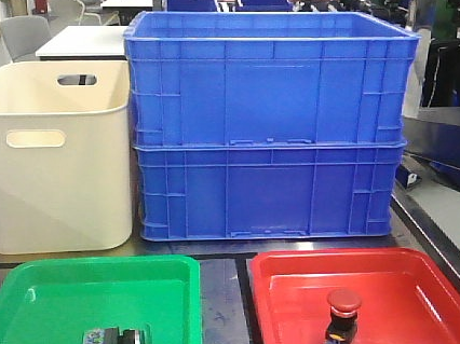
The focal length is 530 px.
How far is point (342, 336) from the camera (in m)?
0.61
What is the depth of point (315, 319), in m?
0.69
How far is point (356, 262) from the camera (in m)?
0.78
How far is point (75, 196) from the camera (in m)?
0.79
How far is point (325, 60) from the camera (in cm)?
76.0
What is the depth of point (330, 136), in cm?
80.6
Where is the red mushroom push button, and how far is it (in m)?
(343, 303), 0.596 m
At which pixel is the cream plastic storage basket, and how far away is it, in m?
(45, 151), 0.750 m
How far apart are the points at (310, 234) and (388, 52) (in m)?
0.30
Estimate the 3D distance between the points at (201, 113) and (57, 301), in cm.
33.6
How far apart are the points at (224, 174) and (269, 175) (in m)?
0.07
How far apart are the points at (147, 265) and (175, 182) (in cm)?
14.1
